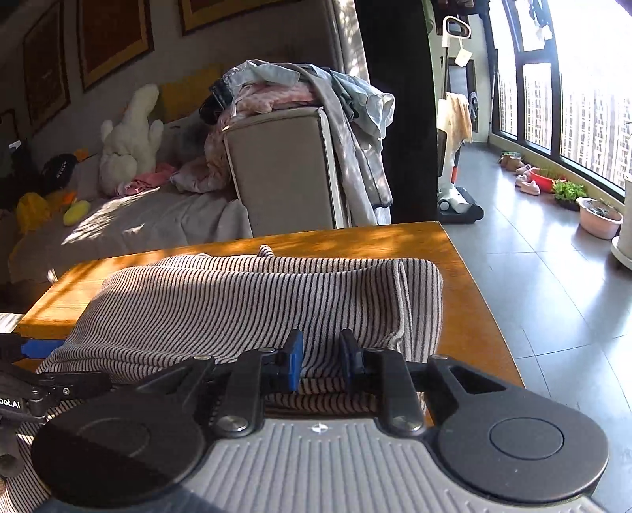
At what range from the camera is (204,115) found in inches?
28.30

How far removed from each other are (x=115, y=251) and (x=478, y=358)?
103.8 centimetres

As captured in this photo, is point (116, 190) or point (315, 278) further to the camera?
point (116, 190)

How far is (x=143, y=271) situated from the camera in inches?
7.62

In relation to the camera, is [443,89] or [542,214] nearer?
[443,89]

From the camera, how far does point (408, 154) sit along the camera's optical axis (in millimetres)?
1059

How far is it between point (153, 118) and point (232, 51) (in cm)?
54.2

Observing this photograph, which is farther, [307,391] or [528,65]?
[528,65]

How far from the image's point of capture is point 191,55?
115.7 cm

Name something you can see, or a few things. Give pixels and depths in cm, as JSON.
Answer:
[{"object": "white plush toy", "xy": [130, 138], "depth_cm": 113.0}]

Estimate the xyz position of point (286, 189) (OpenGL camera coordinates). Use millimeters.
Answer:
(-77, 184, -681)

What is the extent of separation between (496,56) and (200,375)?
155.79 inches

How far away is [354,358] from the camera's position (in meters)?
0.10

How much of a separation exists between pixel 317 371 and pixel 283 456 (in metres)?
0.08

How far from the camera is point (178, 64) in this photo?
1183mm

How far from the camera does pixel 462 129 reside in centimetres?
121.3

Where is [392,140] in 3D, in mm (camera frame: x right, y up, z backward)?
(276, 478, -1019)

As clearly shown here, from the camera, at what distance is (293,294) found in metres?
0.17
